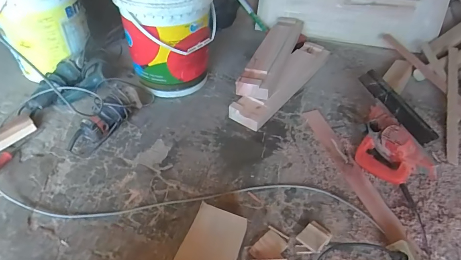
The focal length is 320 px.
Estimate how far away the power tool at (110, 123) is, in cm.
99.4
